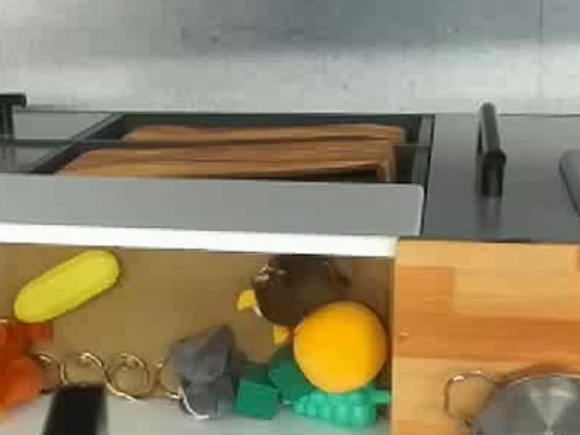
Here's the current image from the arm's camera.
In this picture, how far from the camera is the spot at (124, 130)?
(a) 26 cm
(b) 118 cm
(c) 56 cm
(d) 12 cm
(b) 118 cm
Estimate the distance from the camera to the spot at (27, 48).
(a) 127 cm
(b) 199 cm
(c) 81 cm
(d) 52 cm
(a) 127 cm
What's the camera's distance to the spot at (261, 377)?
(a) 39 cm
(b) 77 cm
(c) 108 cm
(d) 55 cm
(b) 77 cm
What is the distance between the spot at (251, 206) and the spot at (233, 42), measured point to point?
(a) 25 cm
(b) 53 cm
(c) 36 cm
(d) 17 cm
(b) 53 cm
